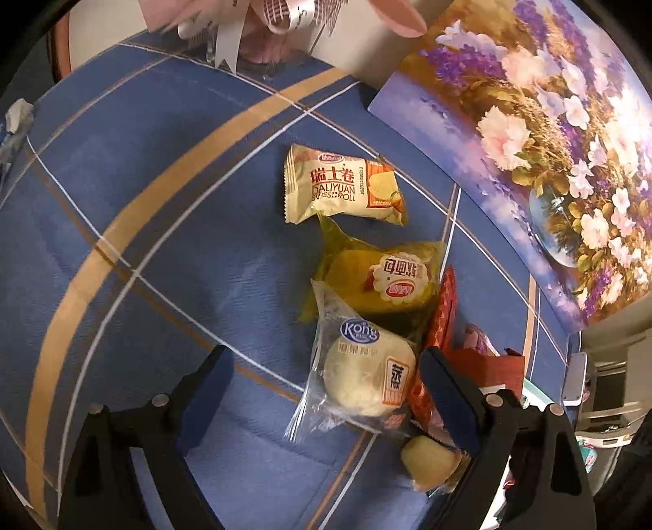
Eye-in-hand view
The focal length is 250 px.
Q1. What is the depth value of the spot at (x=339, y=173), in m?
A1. The camera is 0.160 meters from the spot at (x=339, y=173).

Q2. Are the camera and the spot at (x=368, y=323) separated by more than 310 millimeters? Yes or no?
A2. no

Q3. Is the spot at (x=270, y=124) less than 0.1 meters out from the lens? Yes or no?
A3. no

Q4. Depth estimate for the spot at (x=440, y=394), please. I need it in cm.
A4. I'd estimate 8.7 centimeters.

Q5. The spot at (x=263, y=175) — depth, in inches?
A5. Depth: 7.2 inches.

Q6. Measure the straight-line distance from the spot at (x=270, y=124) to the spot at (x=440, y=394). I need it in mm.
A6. Roughly 246 millimeters.

